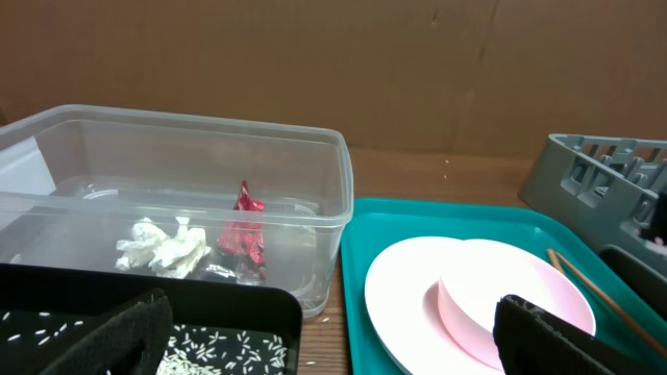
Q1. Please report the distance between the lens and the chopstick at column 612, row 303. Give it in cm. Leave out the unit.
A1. 34.2

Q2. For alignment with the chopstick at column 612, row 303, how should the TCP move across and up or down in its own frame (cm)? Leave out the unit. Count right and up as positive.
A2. 28.4, -18.4

